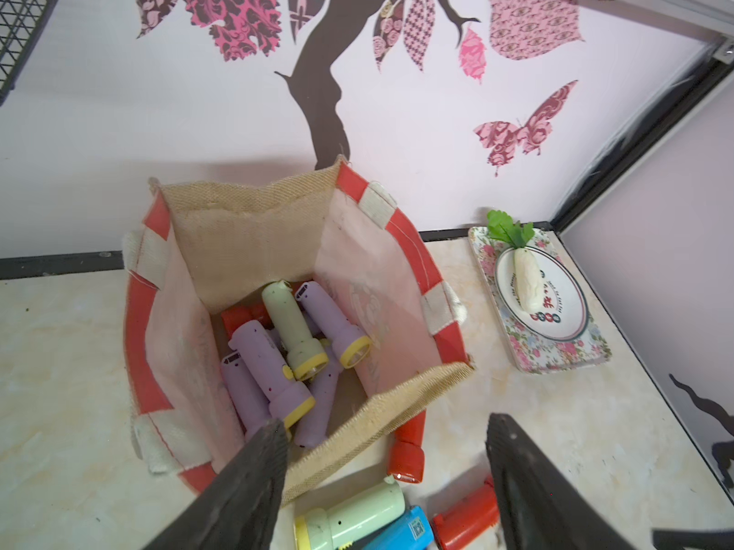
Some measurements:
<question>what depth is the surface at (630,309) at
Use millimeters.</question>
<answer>659 mm</answer>
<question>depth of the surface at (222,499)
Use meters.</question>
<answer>0.069 m</answer>
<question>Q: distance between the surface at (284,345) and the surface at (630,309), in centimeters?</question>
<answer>74.4 cm</answer>
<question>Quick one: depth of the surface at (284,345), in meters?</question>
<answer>0.394 m</answer>
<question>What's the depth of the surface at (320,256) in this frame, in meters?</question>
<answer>0.452 m</answer>
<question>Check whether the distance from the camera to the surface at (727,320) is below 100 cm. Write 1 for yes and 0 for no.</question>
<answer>1</answer>
